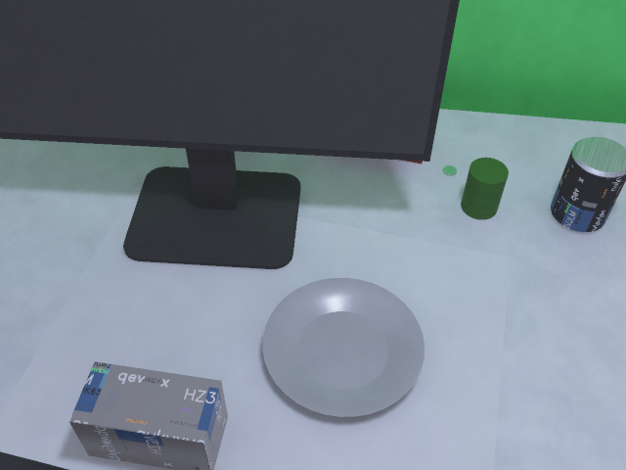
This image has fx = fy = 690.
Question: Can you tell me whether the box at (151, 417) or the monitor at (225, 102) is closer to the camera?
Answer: the box

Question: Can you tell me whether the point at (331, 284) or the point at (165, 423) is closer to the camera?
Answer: the point at (165, 423)

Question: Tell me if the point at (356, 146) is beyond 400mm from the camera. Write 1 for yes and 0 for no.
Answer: 1

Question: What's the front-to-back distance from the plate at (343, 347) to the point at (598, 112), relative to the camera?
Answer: around 348mm

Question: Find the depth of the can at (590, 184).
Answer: around 852mm

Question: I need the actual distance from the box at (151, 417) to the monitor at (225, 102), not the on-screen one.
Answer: around 350mm

